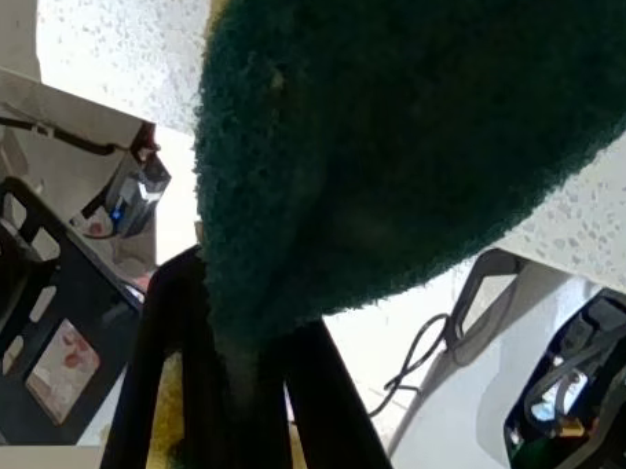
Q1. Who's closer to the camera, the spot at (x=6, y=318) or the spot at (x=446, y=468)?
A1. spot at (x=6, y=318)

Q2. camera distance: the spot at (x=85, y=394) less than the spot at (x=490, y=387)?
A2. Yep.

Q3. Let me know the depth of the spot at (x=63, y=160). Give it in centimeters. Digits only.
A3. 209.6

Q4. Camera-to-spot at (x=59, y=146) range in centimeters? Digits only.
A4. 211.4

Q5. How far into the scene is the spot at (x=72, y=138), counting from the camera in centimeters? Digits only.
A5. 206.9

